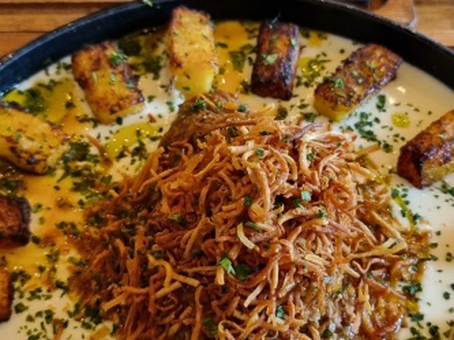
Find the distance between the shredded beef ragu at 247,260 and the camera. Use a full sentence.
The distance from the camera to the shredded beef ragu at 247,260 is 49.9 cm.
